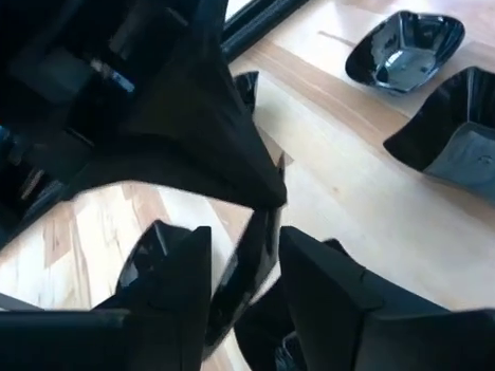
So is the small black dish @ (407, 48) left of the fingers, or right of them? Use a full sentence.
In the photo, the small black dish @ (407, 48) is found to the right of the gripper.

I need the approach-axis distance from the fingertips to the small black dish @ (407, 48). Use a full sentence.
Depth-wise, along the approach, the small black dish @ (407, 48) lies in front of the fingers by 22.1 centimeters.

